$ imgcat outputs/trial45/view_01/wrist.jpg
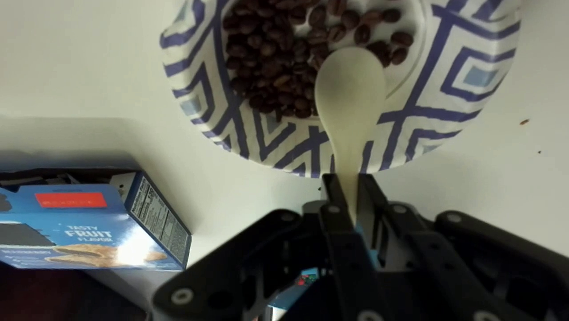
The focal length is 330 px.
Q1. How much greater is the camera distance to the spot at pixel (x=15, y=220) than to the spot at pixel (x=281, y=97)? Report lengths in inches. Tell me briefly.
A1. 3.0 inches farther.

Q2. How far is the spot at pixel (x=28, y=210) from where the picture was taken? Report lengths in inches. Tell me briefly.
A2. 9.9 inches, roughly.

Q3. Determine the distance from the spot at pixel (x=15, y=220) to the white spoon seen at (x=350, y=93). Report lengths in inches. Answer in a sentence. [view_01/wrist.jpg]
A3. It comes to 11.1 inches.

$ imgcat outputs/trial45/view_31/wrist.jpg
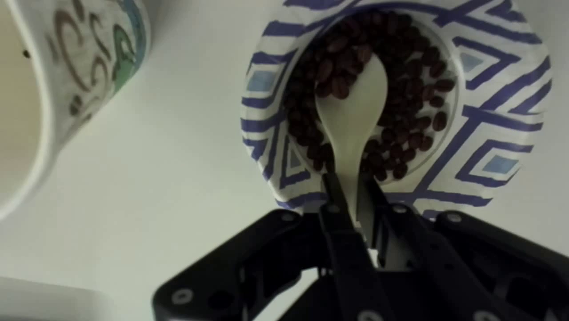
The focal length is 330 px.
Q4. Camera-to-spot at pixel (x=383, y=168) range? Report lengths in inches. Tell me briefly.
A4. Approximately 7.5 inches.

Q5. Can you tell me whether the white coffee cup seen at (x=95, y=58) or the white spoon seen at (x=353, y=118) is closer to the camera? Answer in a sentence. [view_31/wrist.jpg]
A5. The closer one is the white coffee cup.

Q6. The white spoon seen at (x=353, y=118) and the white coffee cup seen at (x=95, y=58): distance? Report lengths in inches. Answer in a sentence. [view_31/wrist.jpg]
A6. They're about 4.5 inches apart.

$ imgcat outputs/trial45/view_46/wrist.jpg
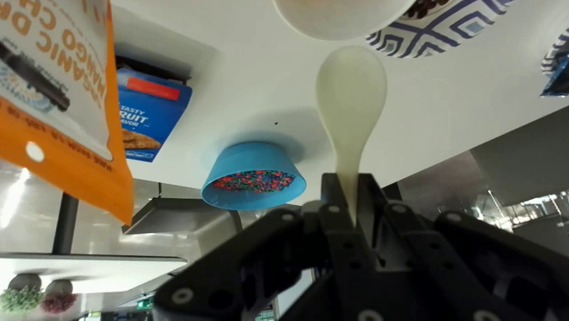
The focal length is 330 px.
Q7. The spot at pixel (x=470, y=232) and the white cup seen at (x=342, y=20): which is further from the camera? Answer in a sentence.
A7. The white cup seen at (x=342, y=20), it's more distant.

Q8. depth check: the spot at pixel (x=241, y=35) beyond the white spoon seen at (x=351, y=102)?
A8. yes

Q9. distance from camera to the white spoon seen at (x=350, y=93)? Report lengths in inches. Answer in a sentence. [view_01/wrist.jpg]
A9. It's 6.2 inches away.

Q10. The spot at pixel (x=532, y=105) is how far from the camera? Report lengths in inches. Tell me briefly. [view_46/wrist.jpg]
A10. 21.1 inches, roughly.

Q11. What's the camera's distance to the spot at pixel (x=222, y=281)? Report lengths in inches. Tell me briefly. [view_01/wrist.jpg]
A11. Roughly 3.5 inches from the viewpoint.

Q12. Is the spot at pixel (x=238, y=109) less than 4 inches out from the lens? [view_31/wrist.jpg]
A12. no

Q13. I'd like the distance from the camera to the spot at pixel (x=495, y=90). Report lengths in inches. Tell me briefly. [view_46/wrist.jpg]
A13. About 19.0 inches from the camera.

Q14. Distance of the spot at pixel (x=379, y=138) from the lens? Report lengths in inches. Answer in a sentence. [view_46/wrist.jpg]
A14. The camera is 22.8 inches from the spot at pixel (x=379, y=138).

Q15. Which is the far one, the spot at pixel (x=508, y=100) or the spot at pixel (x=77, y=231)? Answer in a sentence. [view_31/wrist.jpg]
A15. The spot at pixel (x=77, y=231) is further away.

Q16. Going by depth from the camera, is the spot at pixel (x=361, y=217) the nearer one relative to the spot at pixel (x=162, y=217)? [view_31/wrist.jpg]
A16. yes

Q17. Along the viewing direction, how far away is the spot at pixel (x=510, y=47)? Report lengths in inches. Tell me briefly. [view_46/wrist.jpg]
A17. Estimated at 15.9 inches.

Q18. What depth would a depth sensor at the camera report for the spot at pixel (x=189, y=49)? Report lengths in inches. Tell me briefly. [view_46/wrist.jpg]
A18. Around 13.7 inches.

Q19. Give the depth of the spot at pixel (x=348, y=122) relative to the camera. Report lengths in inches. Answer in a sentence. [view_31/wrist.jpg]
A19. That's 6.5 inches.

